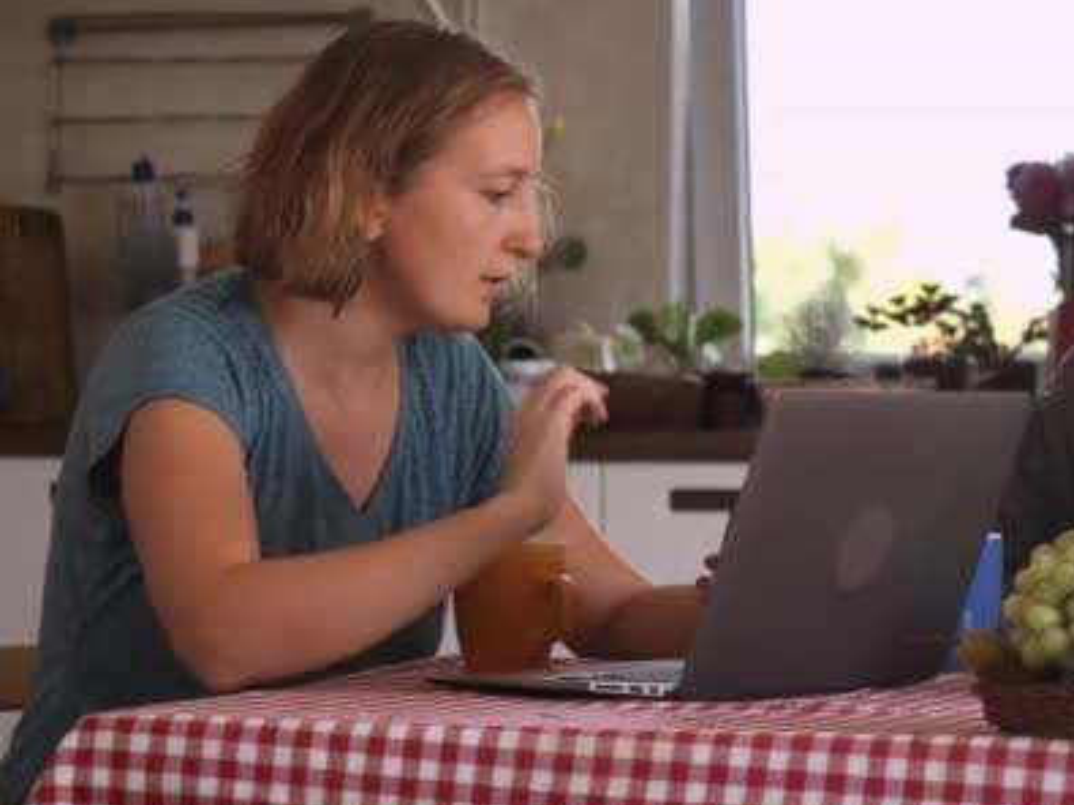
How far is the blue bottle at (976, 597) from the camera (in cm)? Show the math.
Opposite edges: (999, 533), (958, 671)
Physical span: about 10.9 cm
Span in the image = sqrt((999 - 958)^2 + (671 - 533)^2) = 144 px
Focal length: about 2750 px
Distance = focal length * physical span / span in the image = 2750 * 10.9 / 144 = 208.2 cm
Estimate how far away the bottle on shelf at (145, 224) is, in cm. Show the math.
Opposite edges: (140, 156), (150, 301)
Physical span: about 24.8 cm
Span in the image = sqrt((150 - 140)^2 + (301 - 156)^2) = 145 px
Distance = focal length * physical span / span in the image = 2750 * 24.8 / 145 = 470.3 cm
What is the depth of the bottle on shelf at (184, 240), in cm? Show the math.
Opposite edges: (181, 188), (191, 280)
Physical span: about 15.8 cm
Span in the image = sqrt((191 - 181)^2 + (280 - 188)^2) = 93 px
Distance = focal length * physical span / span in the image = 2750 * 15.8 / 93 = 467.2 cm
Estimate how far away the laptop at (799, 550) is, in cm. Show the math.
Opposite edges: (441, 681), (1027, 397)
Physical span: about 41.7 cm
Span in the image = sqrt((1027 - 441)^2 + (681 - 397)^2) = 651 px
Distance = focal length * physical span / span in the image = 2750 * 41.7 / 651 = 176.2 cm
